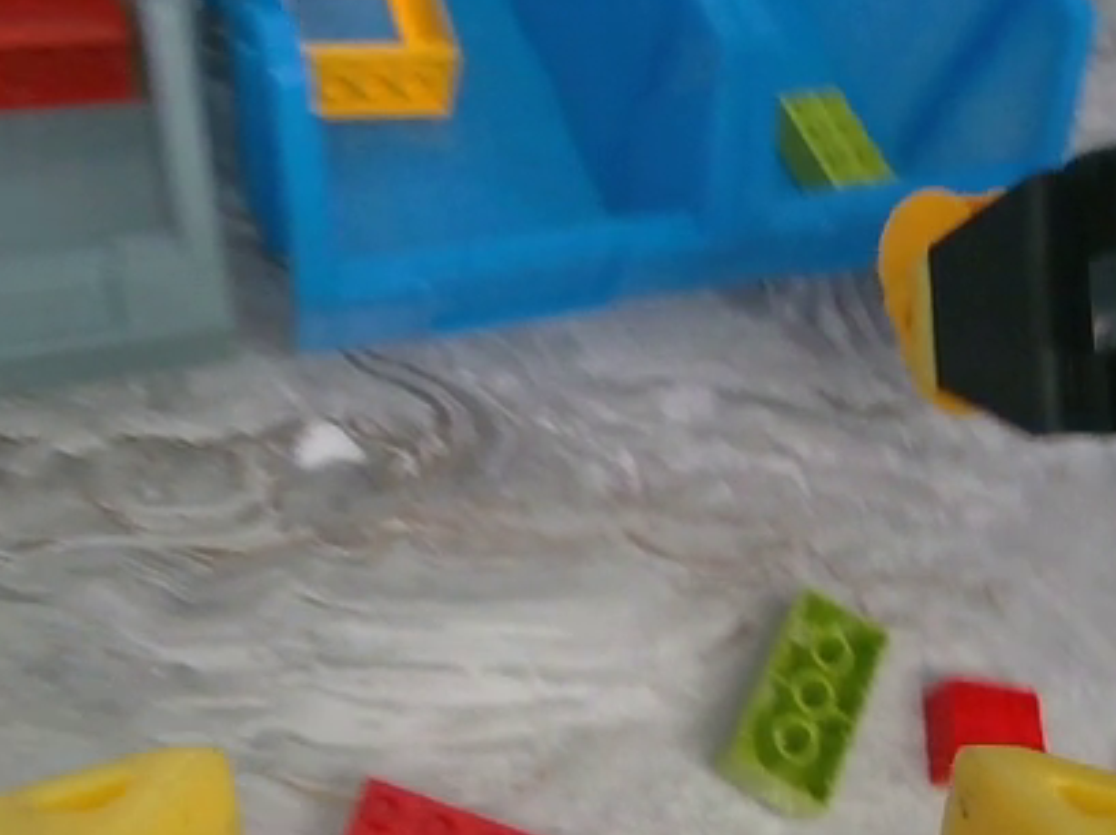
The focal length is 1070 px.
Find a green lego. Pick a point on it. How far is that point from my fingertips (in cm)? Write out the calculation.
Where the fingertips would meet: at (590, 808), depth: about 9.3 cm
Green lego: at (789, 746), depth: about 32.6 cm
Forward = object depth - fingertip depth = 32.6 - 9.3 = 23.3 cm
Right of the fingertips: about 6.4 cm
Down from the fingertips: about 6.9 cm
Straight-line distance = sqrt(forward^2 + right^2 + down^2) = sqrt(23.3^2 + 6.4^2 + 6.9^2) = 25.1 cm
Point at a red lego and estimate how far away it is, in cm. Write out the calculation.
Pixel: (964, 710)
Edges: (929, 733), (1040, 726)
Span in pixels = sqrt((1040 - 929)^2 + (733 - 726)^2) = 111 px
Real span: about 3.5 cm
Distance = focal length * real span / span in pixels = 1070 * 3.5 / 111 = 33.7 cm
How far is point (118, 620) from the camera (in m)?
0.315
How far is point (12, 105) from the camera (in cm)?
39.5
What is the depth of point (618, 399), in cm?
39.5
